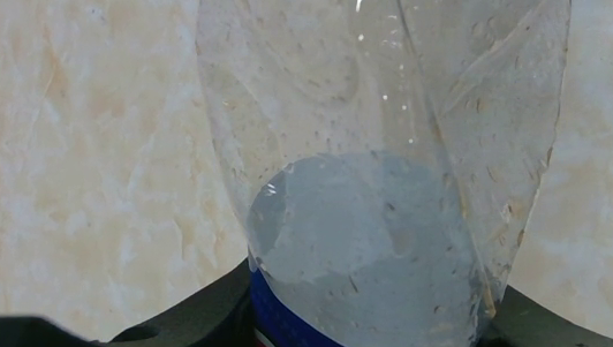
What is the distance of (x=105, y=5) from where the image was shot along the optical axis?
368 millimetres

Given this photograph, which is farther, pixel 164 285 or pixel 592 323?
pixel 164 285

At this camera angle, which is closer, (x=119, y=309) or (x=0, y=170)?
(x=119, y=309)

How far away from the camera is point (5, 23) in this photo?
1.426 feet

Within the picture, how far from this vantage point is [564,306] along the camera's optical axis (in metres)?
0.205

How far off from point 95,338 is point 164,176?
0.132 meters

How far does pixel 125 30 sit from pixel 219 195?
141 millimetres

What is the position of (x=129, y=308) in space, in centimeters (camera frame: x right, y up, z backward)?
(-11.8, -9.1, -34.9)

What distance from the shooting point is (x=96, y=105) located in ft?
1.216

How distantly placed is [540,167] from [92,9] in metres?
0.326

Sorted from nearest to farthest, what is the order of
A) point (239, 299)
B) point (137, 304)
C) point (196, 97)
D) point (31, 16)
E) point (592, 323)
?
1. point (239, 299)
2. point (592, 323)
3. point (196, 97)
4. point (137, 304)
5. point (31, 16)

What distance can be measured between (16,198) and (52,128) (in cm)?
7.1

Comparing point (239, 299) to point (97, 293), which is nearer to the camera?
point (239, 299)

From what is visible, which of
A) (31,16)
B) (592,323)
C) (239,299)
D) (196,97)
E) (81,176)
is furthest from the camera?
(31,16)

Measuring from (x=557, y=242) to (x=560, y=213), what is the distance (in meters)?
0.013

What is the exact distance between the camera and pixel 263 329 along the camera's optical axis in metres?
0.093

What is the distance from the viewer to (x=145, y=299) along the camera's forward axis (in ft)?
1.117

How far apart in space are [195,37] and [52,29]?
0.487 ft

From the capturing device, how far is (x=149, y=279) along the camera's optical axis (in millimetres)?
339

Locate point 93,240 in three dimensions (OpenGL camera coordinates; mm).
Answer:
(-149, -48, -370)

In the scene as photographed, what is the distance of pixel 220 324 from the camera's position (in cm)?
8.0

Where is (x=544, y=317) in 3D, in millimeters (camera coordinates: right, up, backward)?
(41, -25, -82)

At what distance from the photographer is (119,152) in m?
0.357
